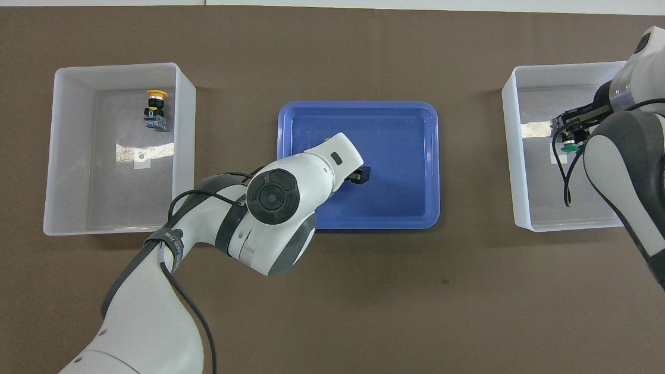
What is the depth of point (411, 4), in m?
0.935
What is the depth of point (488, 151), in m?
0.887
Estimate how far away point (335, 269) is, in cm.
85.1
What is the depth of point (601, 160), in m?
0.434
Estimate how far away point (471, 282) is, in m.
0.853
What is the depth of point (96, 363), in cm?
36.3
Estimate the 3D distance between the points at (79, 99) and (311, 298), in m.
0.647
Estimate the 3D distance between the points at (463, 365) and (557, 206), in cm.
38.4
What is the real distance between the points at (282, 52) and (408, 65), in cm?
28.5
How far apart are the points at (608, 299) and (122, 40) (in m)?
1.203
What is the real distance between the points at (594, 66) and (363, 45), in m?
0.516
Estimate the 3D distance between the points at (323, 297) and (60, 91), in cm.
66.9
